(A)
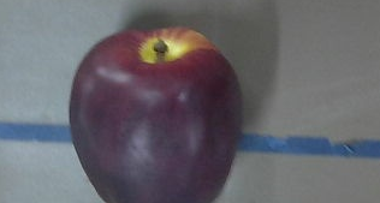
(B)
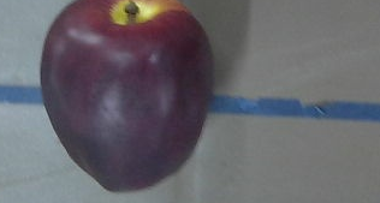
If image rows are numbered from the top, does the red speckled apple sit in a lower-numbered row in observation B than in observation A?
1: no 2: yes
2
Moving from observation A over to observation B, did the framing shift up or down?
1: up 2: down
2
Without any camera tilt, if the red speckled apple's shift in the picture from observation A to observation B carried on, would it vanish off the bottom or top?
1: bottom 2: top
2
